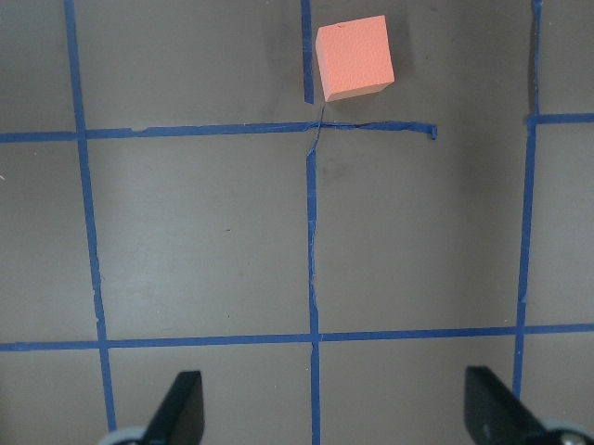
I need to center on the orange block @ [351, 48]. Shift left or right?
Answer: Right.
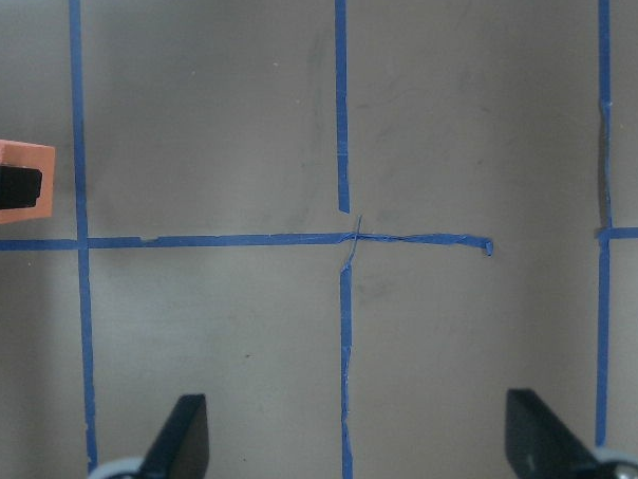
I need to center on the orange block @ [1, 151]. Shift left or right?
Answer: Left.
